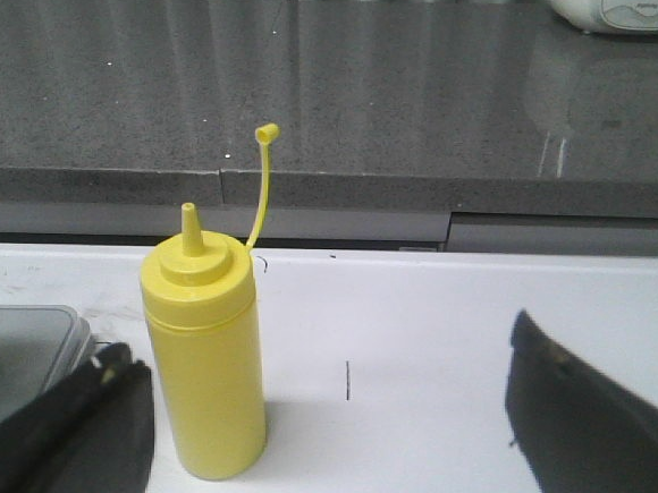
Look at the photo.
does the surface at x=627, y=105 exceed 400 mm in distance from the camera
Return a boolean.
true
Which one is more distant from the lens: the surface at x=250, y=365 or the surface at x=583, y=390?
surface at x=250, y=365
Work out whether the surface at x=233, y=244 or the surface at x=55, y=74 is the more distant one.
surface at x=55, y=74
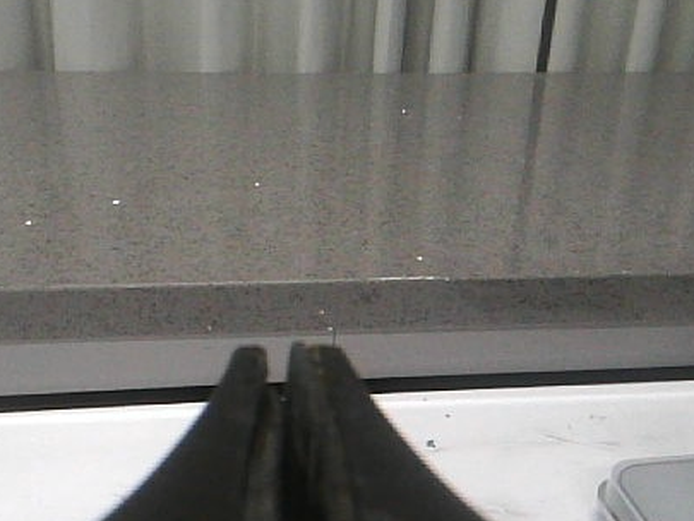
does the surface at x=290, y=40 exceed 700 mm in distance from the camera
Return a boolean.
true
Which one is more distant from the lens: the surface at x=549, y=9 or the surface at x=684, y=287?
surface at x=549, y=9
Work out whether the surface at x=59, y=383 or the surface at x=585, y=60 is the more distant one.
surface at x=585, y=60
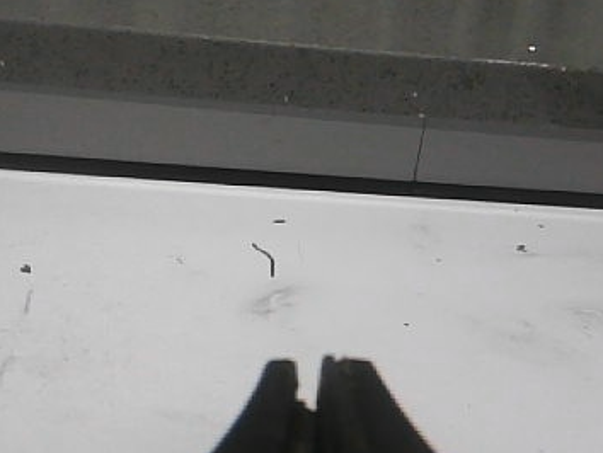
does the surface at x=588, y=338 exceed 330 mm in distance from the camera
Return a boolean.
true
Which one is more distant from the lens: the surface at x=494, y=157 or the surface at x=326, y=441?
surface at x=494, y=157
